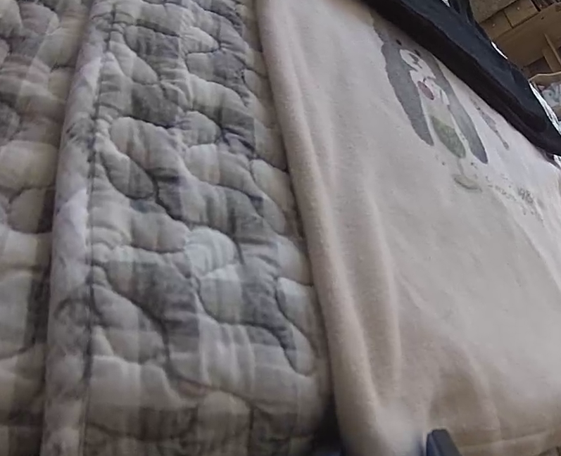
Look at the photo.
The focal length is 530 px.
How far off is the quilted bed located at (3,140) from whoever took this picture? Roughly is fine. ~5 inches
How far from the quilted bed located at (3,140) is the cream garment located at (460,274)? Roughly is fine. ~7 inches
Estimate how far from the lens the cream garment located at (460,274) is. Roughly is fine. ~9 inches
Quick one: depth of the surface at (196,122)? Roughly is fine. ~7 inches
